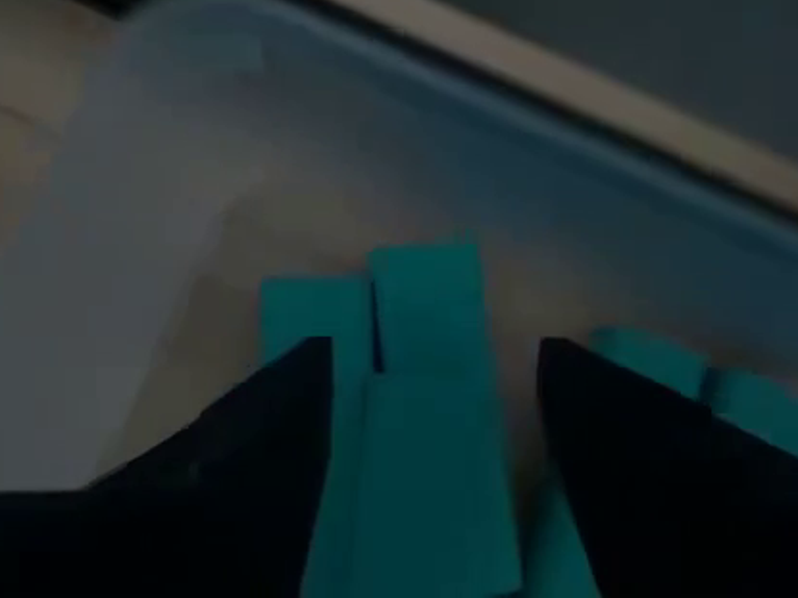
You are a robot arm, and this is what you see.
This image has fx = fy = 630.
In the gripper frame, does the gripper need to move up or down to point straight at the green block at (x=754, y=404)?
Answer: down
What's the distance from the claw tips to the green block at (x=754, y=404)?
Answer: 8.3 cm
